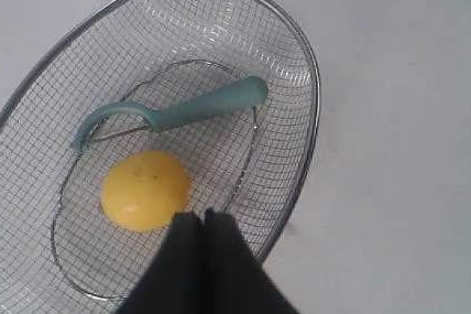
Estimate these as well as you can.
1. Would a 3 centimetres slot accommodate the lemon near (146, 186) widthwise? True or false?
False.
